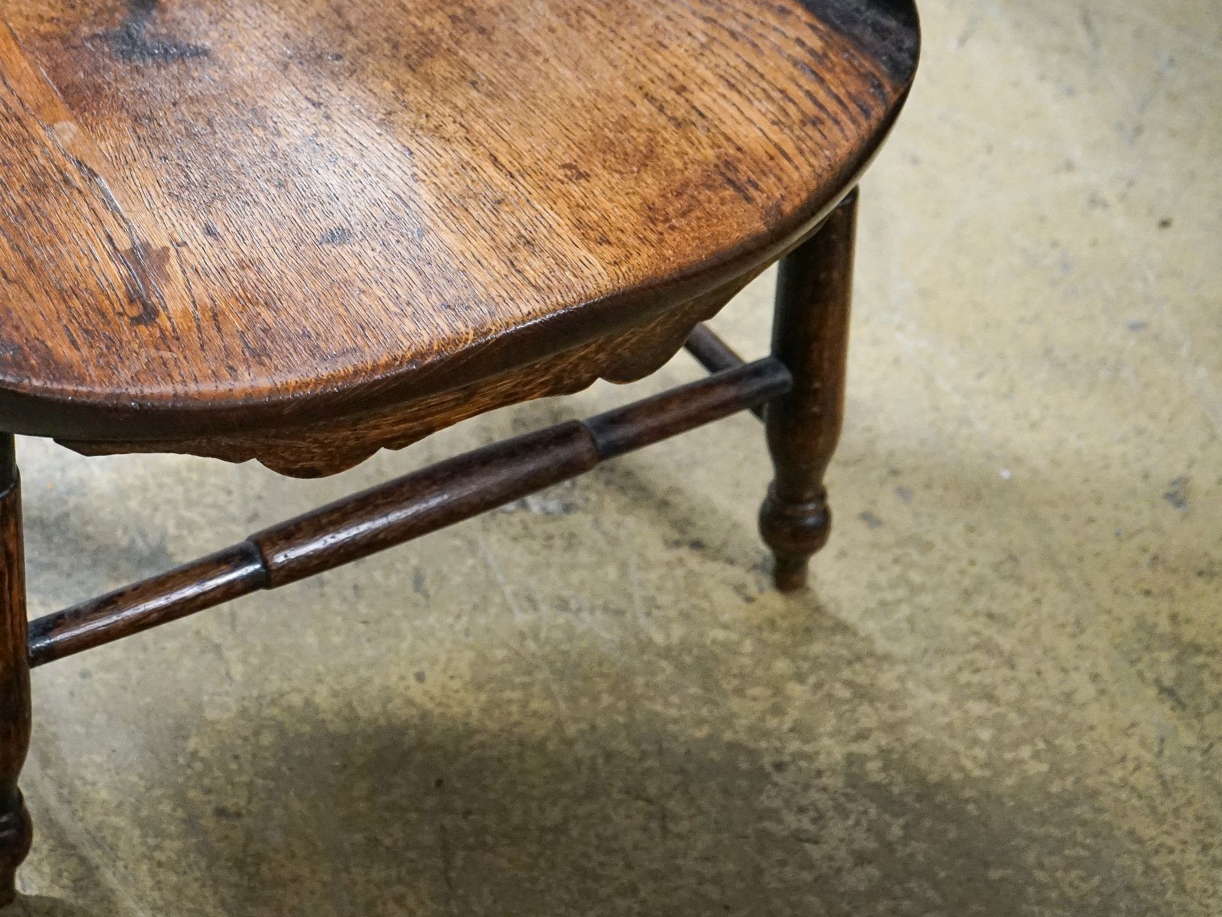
Input: What's the z-distance of the wooden stretcher rail at <408, 510> from the camera? (in m)
Output: approx. 1.57 m
Input: Tell me which of the spot at pixel <248, 402> and the spot at pixel <929, 746> is more distant from the lens.
Output: the spot at pixel <929, 746>
Input: What is the distance between the camera and the spot at pixel <640, 280>? (in m)
Output: approx. 1.35 m
Input: Depth of the oak chair seat at <342, 93> from the viewer? (in m)
Output: approx. 1.45 m
